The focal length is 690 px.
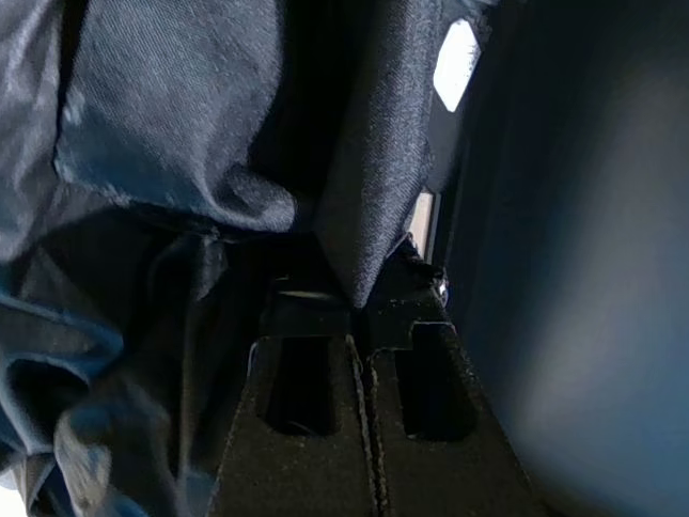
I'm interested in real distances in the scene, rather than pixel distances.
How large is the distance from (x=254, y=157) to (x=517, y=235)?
30.9 cm

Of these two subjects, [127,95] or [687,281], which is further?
[687,281]

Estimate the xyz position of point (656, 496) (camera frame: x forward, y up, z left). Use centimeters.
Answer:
(41.5, -13.8, -17.9)

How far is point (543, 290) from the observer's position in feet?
1.36

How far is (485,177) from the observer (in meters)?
0.40

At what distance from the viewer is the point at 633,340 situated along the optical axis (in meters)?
0.40

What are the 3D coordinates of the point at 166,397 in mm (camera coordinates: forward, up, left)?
(136, -28, 36)

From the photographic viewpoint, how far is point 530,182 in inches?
15.76

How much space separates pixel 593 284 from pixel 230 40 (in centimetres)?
32.5

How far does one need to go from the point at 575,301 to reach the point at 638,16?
155mm

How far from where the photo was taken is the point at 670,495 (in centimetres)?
40.9

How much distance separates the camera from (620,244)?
382mm

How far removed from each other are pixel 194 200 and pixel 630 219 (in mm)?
309

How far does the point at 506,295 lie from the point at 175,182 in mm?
336

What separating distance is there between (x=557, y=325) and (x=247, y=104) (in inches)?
13.20

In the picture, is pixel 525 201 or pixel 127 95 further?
pixel 525 201

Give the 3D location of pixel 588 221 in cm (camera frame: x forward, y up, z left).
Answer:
(38.8, 2.0, -13.1)

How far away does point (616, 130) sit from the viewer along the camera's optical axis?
14.35 inches

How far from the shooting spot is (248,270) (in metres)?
0.13

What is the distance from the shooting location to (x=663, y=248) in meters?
0.37
